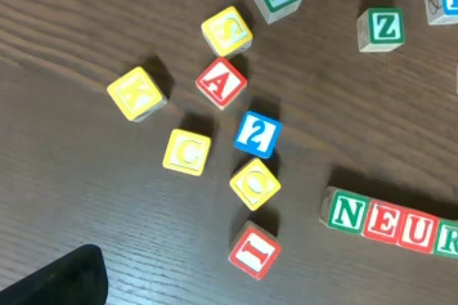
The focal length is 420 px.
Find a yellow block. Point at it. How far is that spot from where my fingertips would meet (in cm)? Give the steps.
Where the fingertips would meet: at (284, 270), depth ≈ 9.5 cm
Yellow block: at (187, 152), depth ≈ 31.4 cm
Ahead = object depth − fingertip depth = 31.4 − 9.5 = 21.9 cm
Right of the fingertips ≈ -7.5 cm
Down from the fingertips ≈ -1.1 cm
Straight-line distance = √(ahead² + right² + down²) = √(21.9² + (-7.5)² + (-1.1)²) = 23.2 cm
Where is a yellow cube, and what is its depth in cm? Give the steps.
Position in the image: (255, 185)
Edges: (241, 168), (267, 199)
Span in the image = √((267 − 241)² + (199 − 168)²) = 40 px
Actual span ≈ 3.1 cm
Distance from the camera = focal length × actual span ÷ span in the image = 420 × 3.1 ÷ 40 = 32.5 cm
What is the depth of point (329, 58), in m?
0.36
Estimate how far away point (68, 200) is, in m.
0.33
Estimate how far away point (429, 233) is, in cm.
33.8
